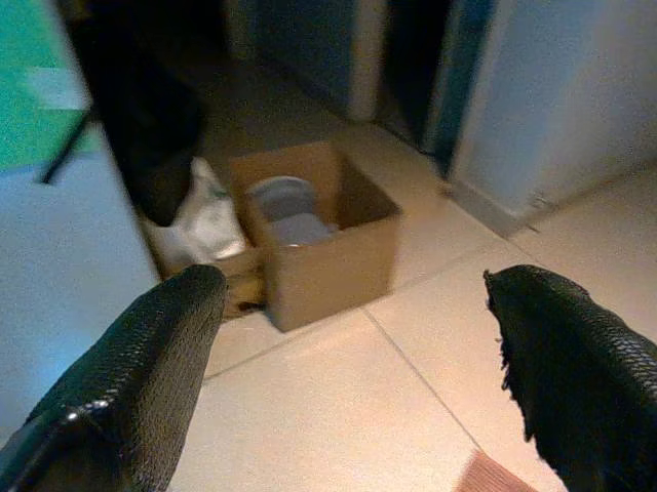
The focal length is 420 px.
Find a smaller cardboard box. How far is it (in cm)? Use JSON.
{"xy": [332, 276], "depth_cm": 92.1}
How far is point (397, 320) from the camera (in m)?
1.01
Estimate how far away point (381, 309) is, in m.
1.04
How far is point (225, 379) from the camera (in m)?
0.89
